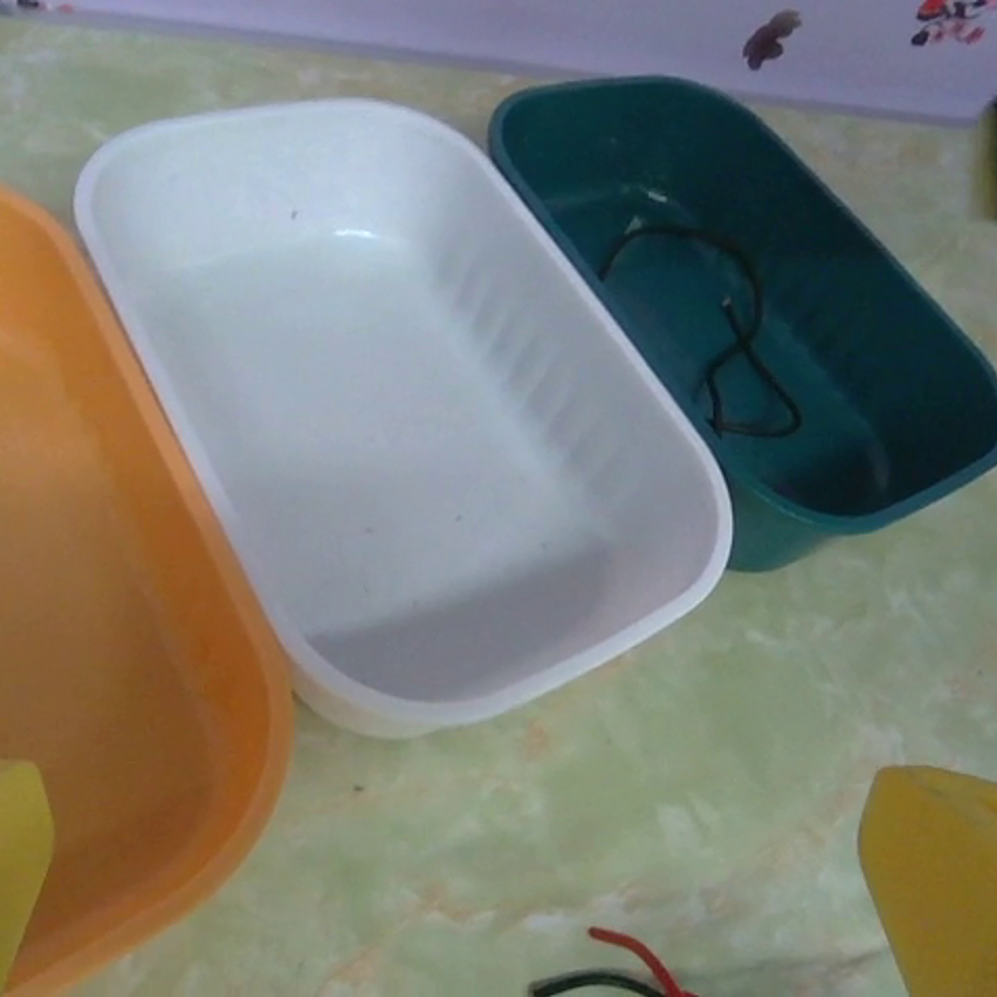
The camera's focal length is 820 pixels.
- Pulling the orange plastic tray located at [15, 582] toward the side edge of the photo it's closest to: left or right?
- left
- With sorted(objs, key=lambda o: o.x), would the orange plastic tray located at [15, 582] appear after or before a detection at the image's centre column?
- before
